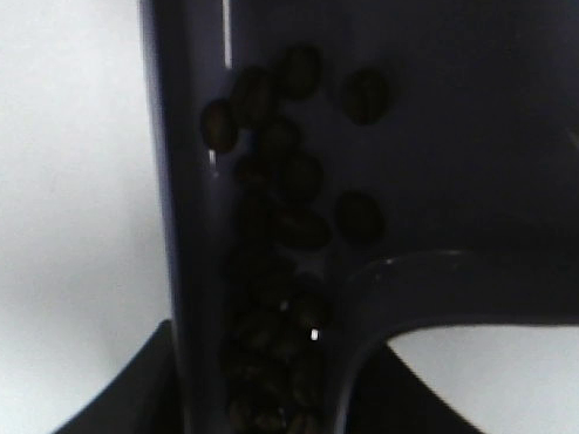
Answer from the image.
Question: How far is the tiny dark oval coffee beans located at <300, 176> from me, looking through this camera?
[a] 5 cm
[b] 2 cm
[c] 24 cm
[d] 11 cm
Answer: d

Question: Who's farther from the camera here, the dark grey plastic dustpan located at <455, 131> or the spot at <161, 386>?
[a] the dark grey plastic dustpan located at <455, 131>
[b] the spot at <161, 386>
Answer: a

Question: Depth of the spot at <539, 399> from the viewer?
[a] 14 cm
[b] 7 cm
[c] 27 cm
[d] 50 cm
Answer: a

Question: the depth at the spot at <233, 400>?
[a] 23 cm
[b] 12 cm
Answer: b

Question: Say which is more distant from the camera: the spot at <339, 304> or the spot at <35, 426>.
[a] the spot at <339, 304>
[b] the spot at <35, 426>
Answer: b

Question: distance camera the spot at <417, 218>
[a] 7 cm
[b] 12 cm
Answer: b

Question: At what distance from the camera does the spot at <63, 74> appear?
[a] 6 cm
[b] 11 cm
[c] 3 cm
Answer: b

